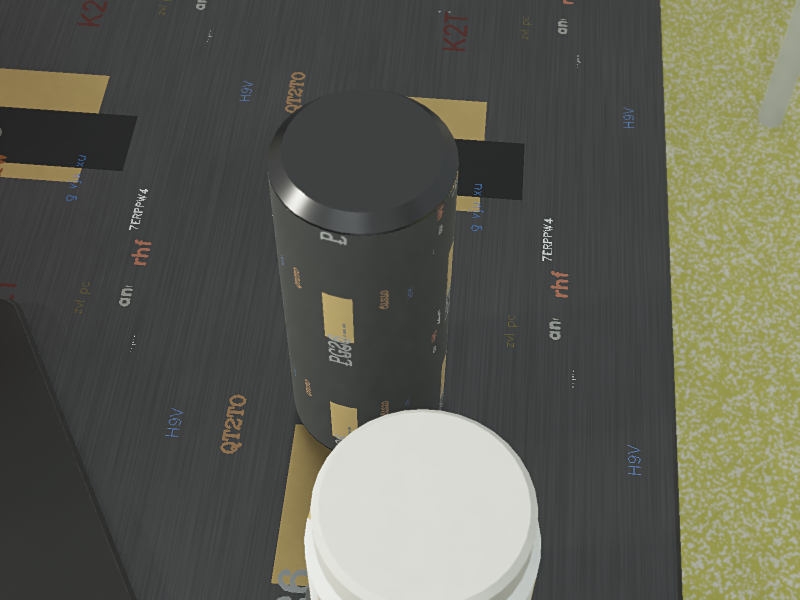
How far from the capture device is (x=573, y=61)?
0.563 meters

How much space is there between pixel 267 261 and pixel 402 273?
14.7 centimetres

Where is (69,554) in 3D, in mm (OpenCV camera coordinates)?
(-107, 83, 422)

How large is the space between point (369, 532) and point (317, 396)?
0.365 feet

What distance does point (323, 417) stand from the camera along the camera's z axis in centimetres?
43.2

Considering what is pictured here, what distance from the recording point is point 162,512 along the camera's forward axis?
0.439m

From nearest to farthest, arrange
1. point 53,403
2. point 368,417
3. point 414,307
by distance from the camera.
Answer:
point 414,307
point 368,417
point 53,403

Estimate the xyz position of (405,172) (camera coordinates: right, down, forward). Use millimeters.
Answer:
(1, -34, 351)

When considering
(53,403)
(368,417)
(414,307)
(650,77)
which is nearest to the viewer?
(414,307)

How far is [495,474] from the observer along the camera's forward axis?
0.326 meters

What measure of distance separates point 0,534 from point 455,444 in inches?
7.00

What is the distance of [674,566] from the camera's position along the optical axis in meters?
0.429

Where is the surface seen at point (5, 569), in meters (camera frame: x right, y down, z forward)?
(-0.127, 0.087, 0.418)

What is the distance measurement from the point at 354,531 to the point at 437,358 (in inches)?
4.36

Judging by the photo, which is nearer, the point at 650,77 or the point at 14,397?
the point at 14,397

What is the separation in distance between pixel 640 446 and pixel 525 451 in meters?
0.041

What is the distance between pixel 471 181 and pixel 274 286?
0.093 m

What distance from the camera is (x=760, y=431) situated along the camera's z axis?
1227 mm

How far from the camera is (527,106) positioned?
1.797ft

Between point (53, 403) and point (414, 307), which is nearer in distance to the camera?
point (414, 307)

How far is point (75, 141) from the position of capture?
53.5cm

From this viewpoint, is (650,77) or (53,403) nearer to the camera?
(53,403)

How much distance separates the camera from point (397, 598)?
0.307 m
